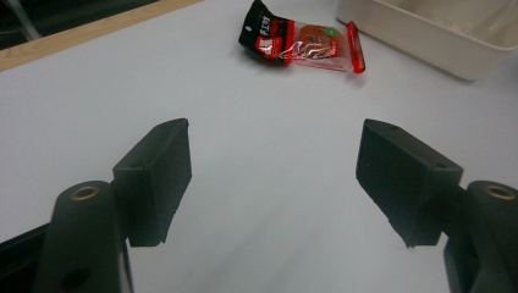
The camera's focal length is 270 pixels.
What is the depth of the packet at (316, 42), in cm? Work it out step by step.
Actual size: about 15.1 cm
Endpoints: (243, 25), (362, 53)
Size in pixels = sqrt((362 - 243)^2 + (53 - 25)^2) = 122 px
Depth = focal length * actual size / size in pixels = 270 * 15.1 / 122 = 33.4 cm
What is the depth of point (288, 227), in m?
0.20
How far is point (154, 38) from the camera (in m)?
0.34
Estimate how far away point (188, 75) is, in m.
0.30
